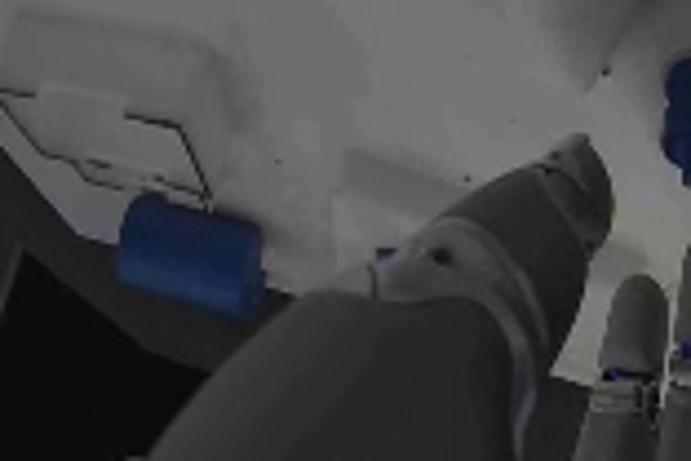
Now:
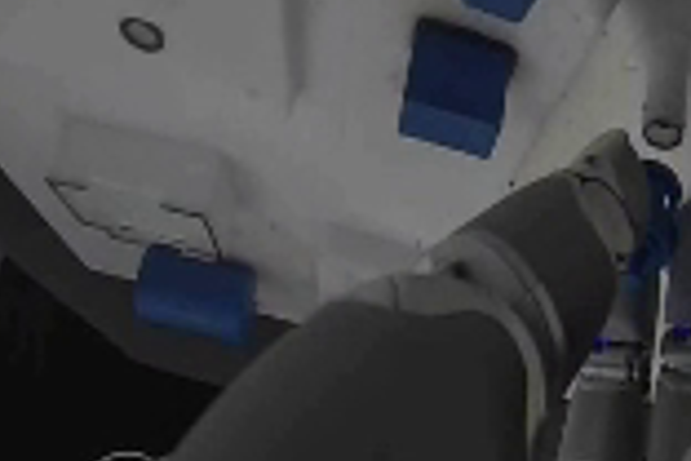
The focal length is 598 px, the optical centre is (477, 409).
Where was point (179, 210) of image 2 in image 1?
[148, 119]
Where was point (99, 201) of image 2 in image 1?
[53, 115]
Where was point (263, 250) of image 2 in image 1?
[267, 198]
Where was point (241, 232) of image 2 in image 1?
[237, 170]
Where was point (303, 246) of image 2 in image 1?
[316, 188]
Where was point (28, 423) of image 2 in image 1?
[47, 418]
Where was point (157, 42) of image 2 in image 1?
out of view
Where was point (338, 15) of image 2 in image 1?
out of view
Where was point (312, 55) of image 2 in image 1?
out of view
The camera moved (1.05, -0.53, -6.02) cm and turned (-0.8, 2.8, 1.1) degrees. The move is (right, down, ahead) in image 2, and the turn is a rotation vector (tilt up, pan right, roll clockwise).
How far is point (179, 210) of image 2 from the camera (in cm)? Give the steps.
Match in image 1: (148, 119)
Lens distortion: too large to triangulate
Estimated depth ≈ 19.2 cm
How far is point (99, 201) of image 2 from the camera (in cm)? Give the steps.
Match in image 1: (53, 115)
Lens distortion: too large to triangulate
Estimated depth ≈ 19.8 cm
